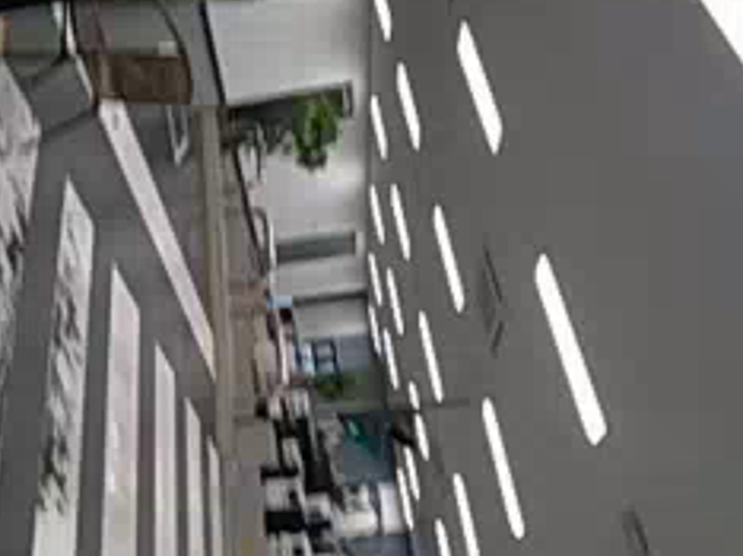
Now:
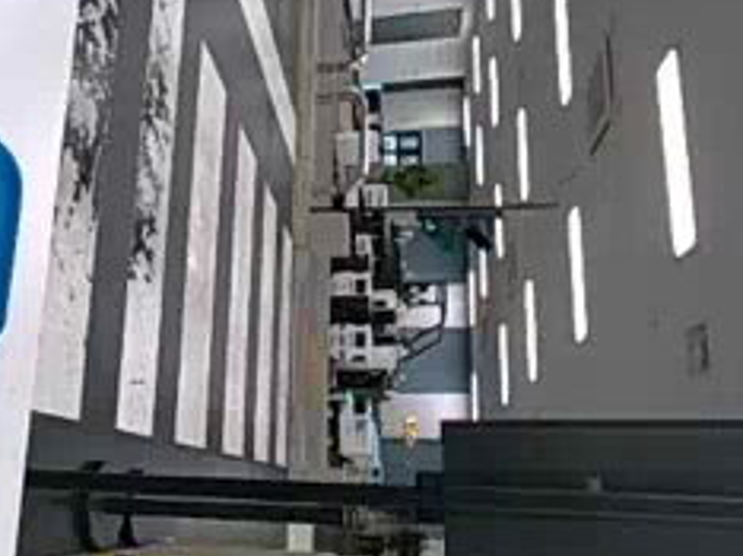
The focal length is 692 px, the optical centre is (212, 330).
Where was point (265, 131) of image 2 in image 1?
[182, 347]
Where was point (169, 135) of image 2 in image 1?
[81, 355]
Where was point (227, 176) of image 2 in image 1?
[144, 392]
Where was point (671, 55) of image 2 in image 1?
[543, 259]
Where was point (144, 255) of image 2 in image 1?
[54, 481]
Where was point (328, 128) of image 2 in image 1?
[245, 341]
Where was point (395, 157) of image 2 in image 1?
[312, 364]
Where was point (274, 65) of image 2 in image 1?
[187, 285]
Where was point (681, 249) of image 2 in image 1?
[595, 436]
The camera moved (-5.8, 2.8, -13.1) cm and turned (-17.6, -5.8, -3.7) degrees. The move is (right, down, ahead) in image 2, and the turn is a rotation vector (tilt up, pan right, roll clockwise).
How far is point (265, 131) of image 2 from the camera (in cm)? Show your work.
In image 1: (182, 347)
Lens distortion: small
With the camera's turn undone = (182, 347) rotated by (17.6, 5.8, 3.7) degrees = (259, 129)
Parallax in x = 259 - 265 = -6 px, too small to triangulate
Depth by eye ~ 542.4 cm
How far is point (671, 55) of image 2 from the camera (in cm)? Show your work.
In image 1: (543, 259)
Lens distortion: small
With the camera's turn undone = (543, 259) rotated by (17.6, 5.8, 3.7) degrees = (678, 46)
Parallax in y = 46 - 55 = -9 px, too small to triangulate
Depth by eye ~ 400.5 cm
